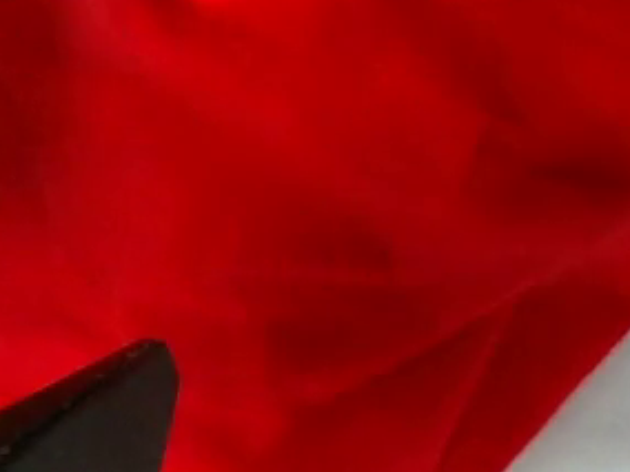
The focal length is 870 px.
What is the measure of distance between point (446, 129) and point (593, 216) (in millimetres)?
34

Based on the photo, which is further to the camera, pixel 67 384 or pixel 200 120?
pixel 200 120

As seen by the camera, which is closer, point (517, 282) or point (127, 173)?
point (517, 282)

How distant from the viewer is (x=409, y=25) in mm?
171

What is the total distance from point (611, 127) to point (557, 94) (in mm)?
12

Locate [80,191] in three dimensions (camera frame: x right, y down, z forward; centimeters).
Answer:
(-5.4, -1.0, 21.3)

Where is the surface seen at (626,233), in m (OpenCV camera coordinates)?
(0.062, -0.001, 0.167)

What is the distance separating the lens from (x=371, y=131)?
179 mm

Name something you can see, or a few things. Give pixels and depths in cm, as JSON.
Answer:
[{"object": "shirt", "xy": [356, 52], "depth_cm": 17.7}]

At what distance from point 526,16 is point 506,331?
0.07 m

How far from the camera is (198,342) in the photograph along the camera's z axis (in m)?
0.21

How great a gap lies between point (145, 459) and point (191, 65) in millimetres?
87

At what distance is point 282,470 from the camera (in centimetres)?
22.4

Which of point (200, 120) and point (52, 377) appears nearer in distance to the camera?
point (200, 120)

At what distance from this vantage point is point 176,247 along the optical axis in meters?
0.21

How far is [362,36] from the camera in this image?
17.5 centimetres

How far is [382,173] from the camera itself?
179mm

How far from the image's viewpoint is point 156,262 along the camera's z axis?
0.690 feet
